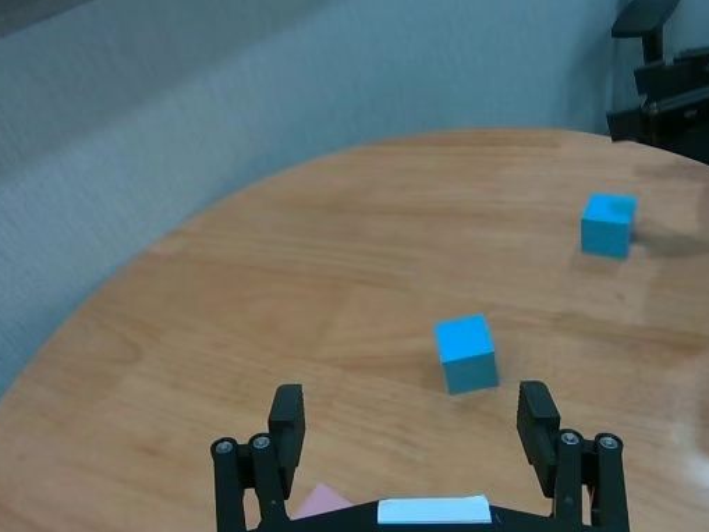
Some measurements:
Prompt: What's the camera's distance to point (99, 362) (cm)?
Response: 42.7 cm

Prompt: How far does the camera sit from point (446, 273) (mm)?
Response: 398 mm

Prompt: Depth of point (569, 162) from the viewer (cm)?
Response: 45.8 cm

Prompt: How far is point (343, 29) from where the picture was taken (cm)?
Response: 63.9 cm

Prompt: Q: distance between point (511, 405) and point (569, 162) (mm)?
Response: 248 mm

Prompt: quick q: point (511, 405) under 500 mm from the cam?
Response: Yes

